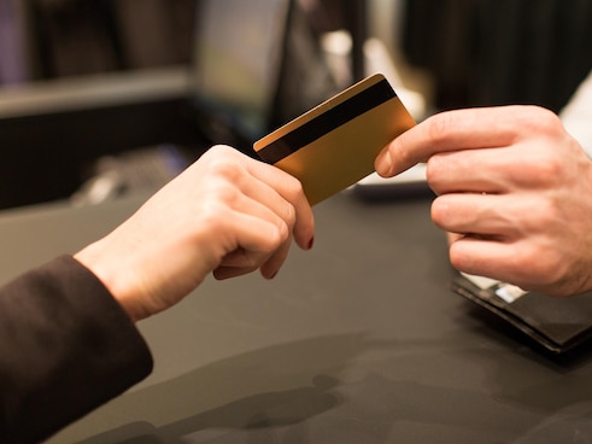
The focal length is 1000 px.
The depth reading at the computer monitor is 51.9 inches.
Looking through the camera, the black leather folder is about 25.8 inches away.
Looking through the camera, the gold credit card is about 24.2 inches away.
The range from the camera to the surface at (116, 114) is 60.4 inches.
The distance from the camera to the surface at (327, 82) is 48.0 inches.
